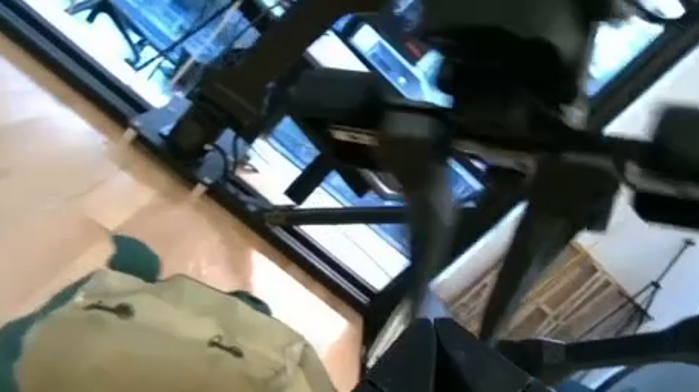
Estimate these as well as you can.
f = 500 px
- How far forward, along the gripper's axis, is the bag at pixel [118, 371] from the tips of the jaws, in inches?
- approximately 5.4 in
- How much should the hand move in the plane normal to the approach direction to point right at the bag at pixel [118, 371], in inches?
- 6.2 in left, 3.9 in down
